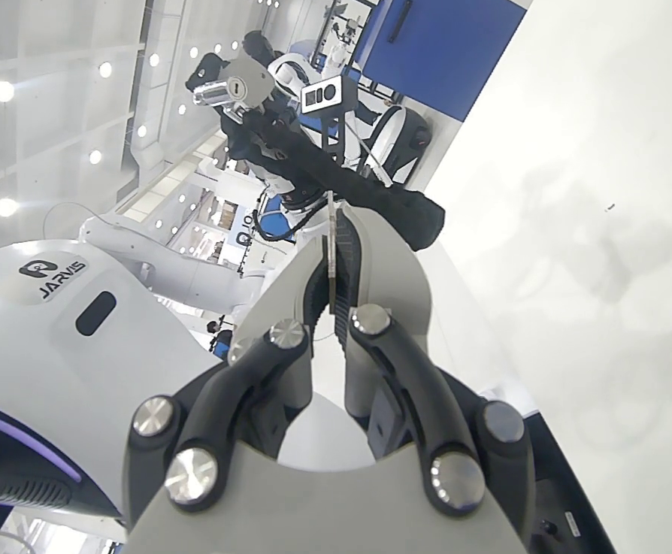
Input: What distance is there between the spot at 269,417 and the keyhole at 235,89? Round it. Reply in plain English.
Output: 11 in
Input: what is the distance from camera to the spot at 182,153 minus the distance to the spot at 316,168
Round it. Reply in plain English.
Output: It's 224 in deeper.
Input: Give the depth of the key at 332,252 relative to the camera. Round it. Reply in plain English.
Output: 5 in, roughly.
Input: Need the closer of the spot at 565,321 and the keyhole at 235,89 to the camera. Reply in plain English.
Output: The keyhole at 235,89, by the look of it.
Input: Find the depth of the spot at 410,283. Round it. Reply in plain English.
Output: 4 in, roughly.
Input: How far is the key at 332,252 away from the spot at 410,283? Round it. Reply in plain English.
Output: approx 1 in
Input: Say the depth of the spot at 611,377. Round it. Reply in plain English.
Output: Around 14 in.
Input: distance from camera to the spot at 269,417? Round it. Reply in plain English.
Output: It's roughly 3 in from the lens.
